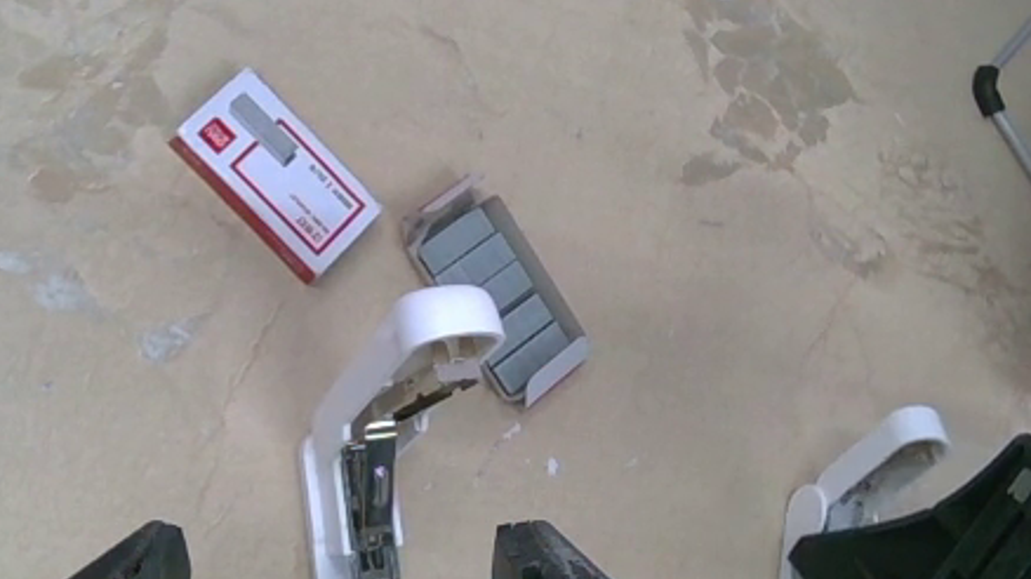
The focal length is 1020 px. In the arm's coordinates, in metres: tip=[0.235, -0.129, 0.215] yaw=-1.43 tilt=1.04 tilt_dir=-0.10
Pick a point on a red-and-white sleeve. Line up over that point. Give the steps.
Red-and-white sleeve: pixel (274, 172)
Spot straight below the gripper: (143, 542)
Offset right in the picture: about 0.035 m
Offset up in the picture: about 0.125 m
Picture right, in the arm's axes = (cos(yaw), sin(yaw)) = (cos(-1.43), sin(-1.43)) = (0.140, -0.990)
Picture up, in the arm's axes = (-sin(yaw), cos(yaw)) = (0.990, 0.140)
Move = offset right * picture right + offset up * picture up = 0.035 * (0.140, -0.990) + 0.125 * (0.990, 0.140) = (0.129, -0.017) m
Target = tip + move = (0.235, -0.129) + (0.129, -0.017) = (0.364, -0.146) m
Distance to move = sqrt(0.129^2 + (-0.017)^2) = 0.130 m
Already lined up (within 0.02 m)? 0.130 >= 0.02, so no
